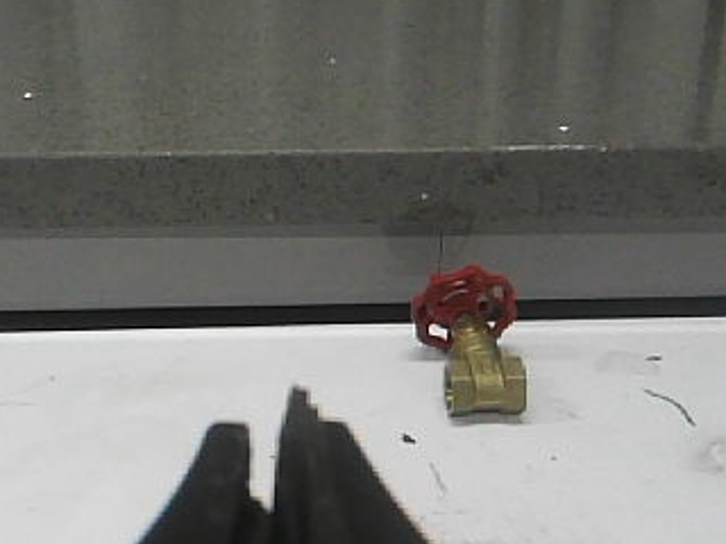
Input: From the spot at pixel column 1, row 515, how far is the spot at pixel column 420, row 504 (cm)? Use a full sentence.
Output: The spot at pixel column 420, row 504 lies at a distance from the spot at pixel column 1, row 515 of about 16.5 cm.
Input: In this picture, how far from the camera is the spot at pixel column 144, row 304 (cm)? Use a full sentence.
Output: From the viewpoint of this photo, the spot at pixel column 144, row 304 is 58.6 cm away.
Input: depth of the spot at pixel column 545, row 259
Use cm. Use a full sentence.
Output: Along the camera's viewing axis, the spot at pixel column 545, row 259 is 59.3 cm out.
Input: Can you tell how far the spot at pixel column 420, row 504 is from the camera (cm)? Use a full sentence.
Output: The estimated depth of the spot at pixel column 420, row 504 from the camera is 44.5 cm.
